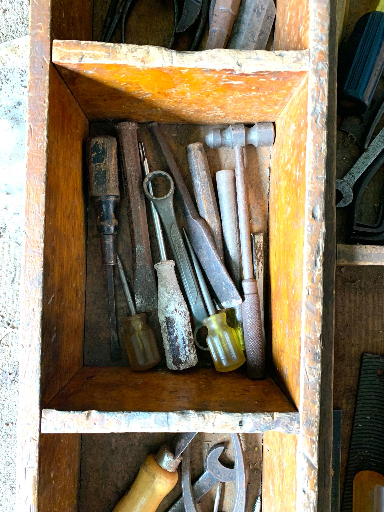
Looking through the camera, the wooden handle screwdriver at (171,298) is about 14.4in away.
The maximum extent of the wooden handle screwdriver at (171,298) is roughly 6.9in.
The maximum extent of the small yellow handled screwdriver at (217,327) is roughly 4.4in.
